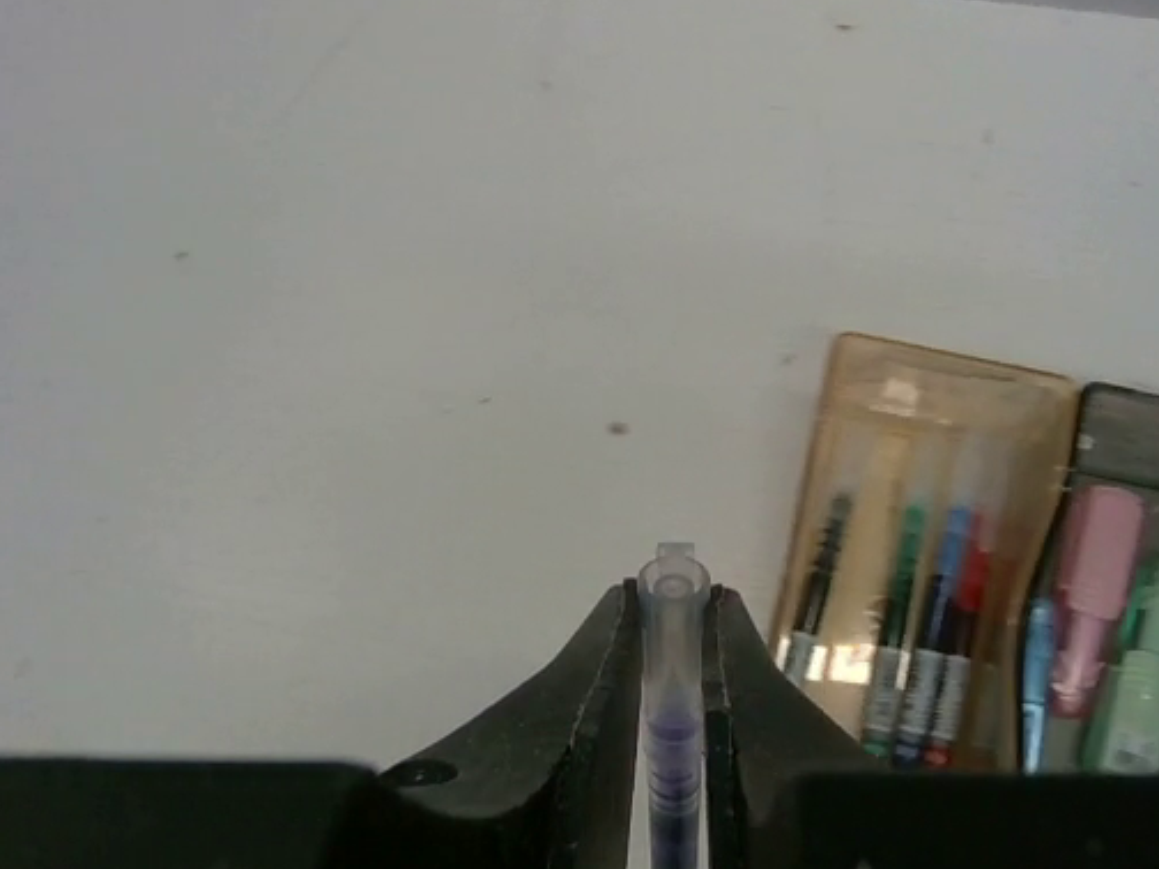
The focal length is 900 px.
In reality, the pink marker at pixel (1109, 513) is 0.023m wide.
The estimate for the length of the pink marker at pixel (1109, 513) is 0.085m.
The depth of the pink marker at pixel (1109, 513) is 0.330m.
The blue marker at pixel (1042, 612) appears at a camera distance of 0.321m.
